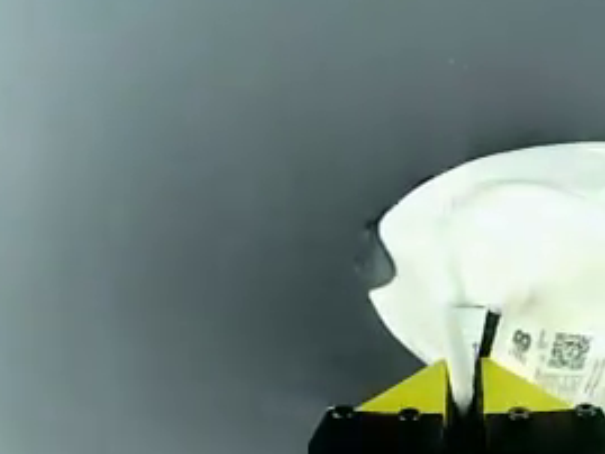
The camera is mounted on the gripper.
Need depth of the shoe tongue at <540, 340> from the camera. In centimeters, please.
About 11.7 cm
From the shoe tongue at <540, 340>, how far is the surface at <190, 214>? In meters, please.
About 0.182 m
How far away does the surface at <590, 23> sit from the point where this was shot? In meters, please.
About 0.160 m
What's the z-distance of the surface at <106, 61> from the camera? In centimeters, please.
About 26.3 cm
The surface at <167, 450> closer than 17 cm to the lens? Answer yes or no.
No
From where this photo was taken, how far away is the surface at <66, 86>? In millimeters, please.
About 280 mm
